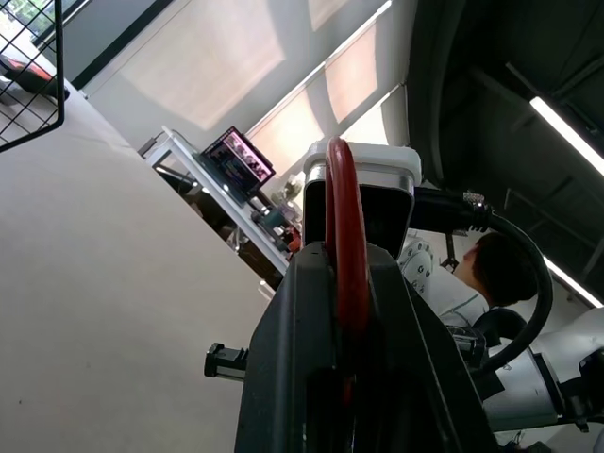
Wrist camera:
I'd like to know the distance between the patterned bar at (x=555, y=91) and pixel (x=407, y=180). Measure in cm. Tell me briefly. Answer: I don't see any patterned bar in this image.
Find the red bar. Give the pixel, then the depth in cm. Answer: (x=347, y=236), 6.8 centimeters
